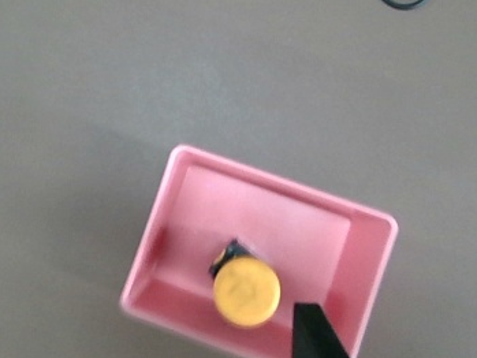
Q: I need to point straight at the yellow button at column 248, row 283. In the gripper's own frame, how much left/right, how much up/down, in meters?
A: Shift 0.054 meters right and 0.052 meters down.
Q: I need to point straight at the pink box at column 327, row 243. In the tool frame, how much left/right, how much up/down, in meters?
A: The gripper should go 0.124 meters right and 0.056 meters down.
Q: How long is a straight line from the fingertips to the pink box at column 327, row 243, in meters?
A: Looks like 0.258 meters.
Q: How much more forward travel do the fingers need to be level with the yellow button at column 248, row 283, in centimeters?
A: Around 14.3 centimeters forward.
